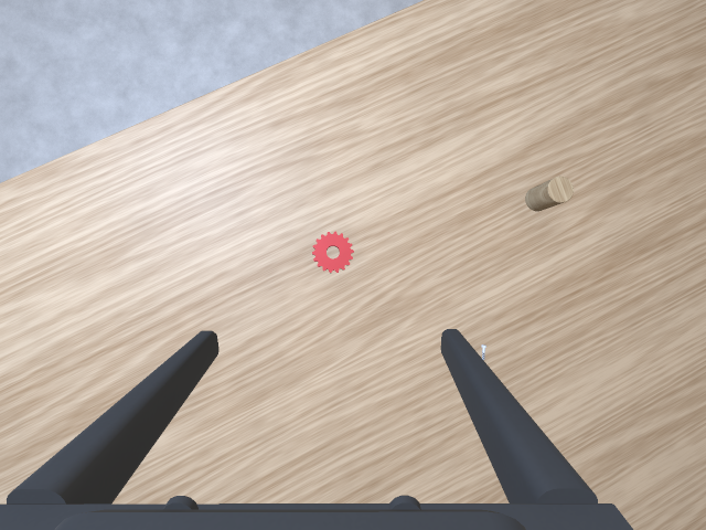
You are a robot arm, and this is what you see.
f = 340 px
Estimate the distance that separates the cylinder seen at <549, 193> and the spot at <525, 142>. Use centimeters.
That's roughly 8 cm.
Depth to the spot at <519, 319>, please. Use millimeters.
Roughly 389 mm.
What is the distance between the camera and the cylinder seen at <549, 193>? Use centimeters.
Somewhere near 35 cm.
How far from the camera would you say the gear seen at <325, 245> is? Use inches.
About 15 in from the camera.
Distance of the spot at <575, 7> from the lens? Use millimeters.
Somewhere near 415 mm.
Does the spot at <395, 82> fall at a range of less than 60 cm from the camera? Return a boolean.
True
